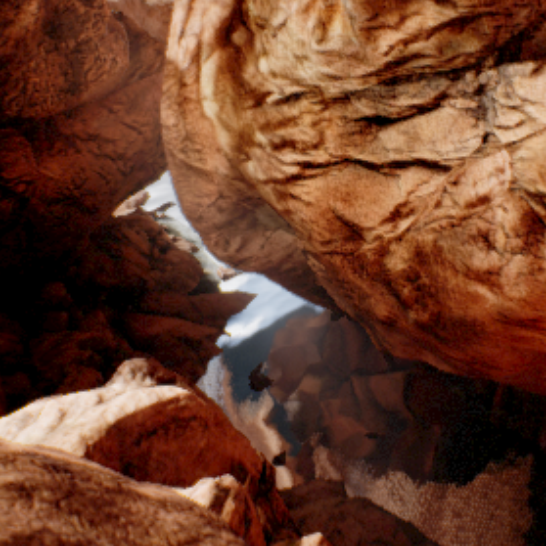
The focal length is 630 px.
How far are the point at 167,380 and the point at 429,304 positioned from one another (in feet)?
24.1

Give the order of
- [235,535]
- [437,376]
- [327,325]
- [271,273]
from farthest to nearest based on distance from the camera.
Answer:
1. [327,325]
2. [437,376]
3. [271,273]
4. [235,535]

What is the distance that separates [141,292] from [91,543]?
45.8 m

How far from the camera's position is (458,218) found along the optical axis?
630 inches

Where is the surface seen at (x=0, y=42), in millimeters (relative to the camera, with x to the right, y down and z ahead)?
(-13380, -11560, 31077)

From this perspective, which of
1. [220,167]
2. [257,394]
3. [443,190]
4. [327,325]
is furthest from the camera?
[327,325]

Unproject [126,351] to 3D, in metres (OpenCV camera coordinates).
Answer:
(-8.82, 4.55, 40.27)

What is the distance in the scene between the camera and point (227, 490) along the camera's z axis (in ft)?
36.4

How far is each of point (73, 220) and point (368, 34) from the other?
2663 centimetres

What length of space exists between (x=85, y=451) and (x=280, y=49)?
1277 centimetres

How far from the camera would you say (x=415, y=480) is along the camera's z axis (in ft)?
107

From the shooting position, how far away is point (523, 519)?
1149 inches

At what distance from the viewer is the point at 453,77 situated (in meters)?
16.4

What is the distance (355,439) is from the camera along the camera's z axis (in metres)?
36.0

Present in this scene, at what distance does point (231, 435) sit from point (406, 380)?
26164 millimetres

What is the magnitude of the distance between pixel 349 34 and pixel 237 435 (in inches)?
449

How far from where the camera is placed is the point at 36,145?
1450 inches

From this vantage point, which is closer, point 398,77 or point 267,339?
point 398,77

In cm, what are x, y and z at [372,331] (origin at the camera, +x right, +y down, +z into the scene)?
(370, 203, 2291)

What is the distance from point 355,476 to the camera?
3370 centimetres

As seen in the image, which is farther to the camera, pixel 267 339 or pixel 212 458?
pixel 267 339

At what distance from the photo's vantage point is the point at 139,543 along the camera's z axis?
5.38m

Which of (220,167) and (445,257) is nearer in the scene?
(445,257)
